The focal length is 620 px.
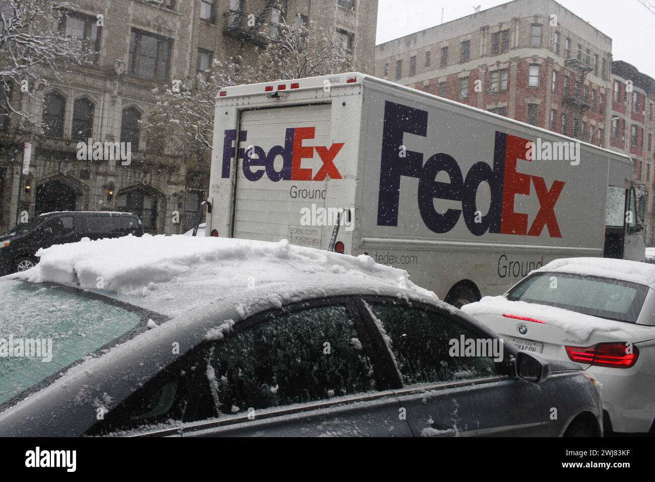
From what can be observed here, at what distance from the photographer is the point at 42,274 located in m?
3.01

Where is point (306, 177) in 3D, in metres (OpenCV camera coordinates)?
(-0.28, -0.84, 8.19)

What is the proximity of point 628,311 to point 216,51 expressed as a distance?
29.0m

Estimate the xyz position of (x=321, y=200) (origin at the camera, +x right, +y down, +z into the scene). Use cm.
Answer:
(-7, -51, 796)

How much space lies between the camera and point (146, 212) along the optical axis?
29.6 metres

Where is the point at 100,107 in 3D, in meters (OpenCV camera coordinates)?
(-10.10, -5.94, 27.56)

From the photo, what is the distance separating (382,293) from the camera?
2.99m

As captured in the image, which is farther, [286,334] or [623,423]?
[623,423]

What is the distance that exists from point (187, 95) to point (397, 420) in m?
24.5

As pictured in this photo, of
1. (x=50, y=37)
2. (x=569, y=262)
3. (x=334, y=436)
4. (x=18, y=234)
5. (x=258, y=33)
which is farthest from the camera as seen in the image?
(x=258, y=33)

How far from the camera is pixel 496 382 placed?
337 centimetres

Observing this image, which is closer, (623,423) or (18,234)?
(623,423)

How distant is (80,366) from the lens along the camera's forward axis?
2.11 meters

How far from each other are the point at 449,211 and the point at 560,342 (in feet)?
12.6

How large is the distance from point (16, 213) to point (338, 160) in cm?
2171

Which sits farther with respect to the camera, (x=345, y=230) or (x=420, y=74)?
(x=420, y=74)

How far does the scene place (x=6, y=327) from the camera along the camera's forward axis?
255 cm

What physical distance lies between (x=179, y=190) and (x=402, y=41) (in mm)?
32362

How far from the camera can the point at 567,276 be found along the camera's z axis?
6543 mm

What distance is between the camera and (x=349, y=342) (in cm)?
274

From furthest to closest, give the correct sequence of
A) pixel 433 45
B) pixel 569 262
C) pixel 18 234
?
pixel 433 45 > pixel 18 234 > pixel 569 262

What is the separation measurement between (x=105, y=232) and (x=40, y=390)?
16.8 m

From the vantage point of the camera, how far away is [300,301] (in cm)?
260
